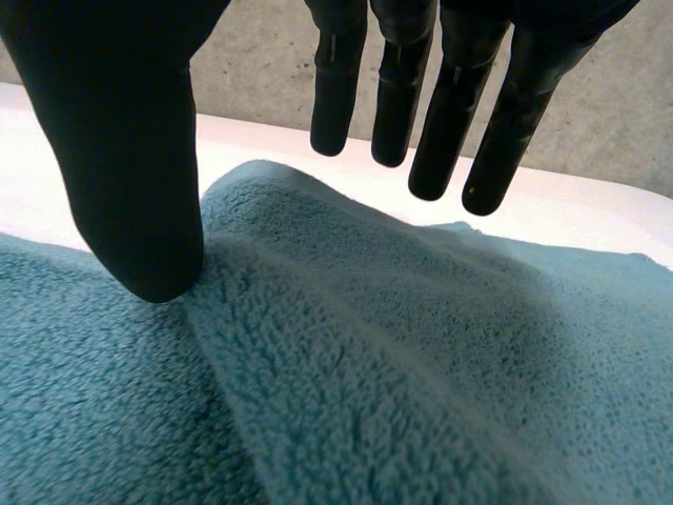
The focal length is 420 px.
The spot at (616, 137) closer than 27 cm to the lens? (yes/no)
no

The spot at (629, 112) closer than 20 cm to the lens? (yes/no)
no

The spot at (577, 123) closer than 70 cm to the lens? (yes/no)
yes

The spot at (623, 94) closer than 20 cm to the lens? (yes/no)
no

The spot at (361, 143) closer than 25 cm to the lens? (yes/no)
no

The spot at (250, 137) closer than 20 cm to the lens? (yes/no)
no

